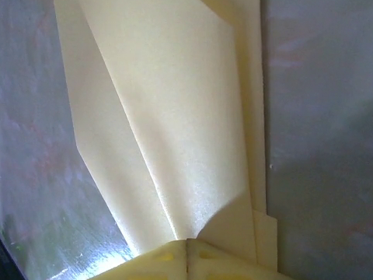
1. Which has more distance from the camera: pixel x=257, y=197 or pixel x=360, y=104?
Pixel x=257, y=197.
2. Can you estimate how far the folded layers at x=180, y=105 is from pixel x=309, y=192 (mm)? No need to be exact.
Roughly 38 millimeters.
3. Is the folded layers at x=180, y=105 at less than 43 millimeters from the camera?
Nope.
